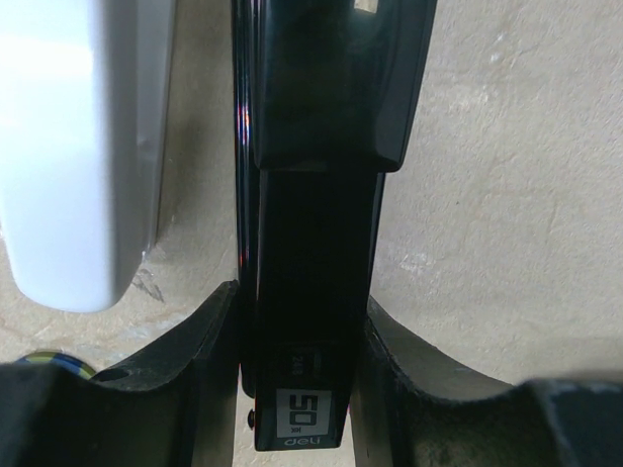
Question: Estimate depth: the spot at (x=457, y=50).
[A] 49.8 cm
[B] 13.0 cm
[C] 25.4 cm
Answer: B

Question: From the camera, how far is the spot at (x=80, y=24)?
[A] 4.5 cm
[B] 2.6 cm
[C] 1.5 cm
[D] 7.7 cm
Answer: D

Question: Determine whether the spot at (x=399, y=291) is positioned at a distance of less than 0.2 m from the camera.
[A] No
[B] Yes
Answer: B

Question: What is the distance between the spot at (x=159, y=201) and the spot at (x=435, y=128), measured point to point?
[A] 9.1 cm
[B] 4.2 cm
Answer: A

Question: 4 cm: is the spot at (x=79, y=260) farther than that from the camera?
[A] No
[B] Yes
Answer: B

